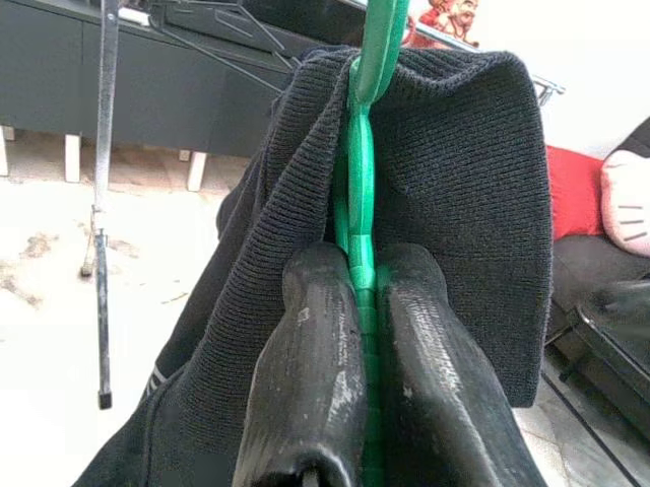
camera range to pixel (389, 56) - 3 inches
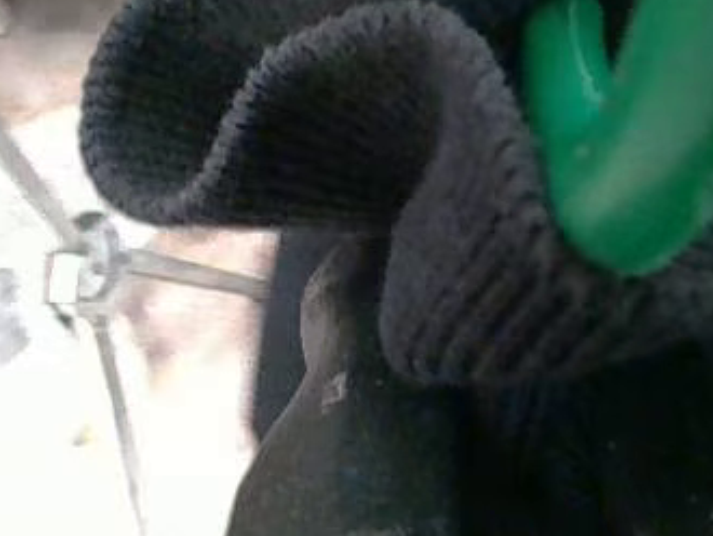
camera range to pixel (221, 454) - 34 inches
